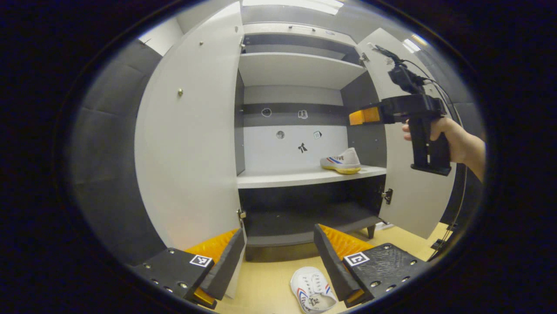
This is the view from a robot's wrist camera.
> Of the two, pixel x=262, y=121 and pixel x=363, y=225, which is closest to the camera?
pixel x=363, y=225
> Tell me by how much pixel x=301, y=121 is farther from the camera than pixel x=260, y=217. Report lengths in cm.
9.7
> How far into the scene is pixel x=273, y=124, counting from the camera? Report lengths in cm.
56.1
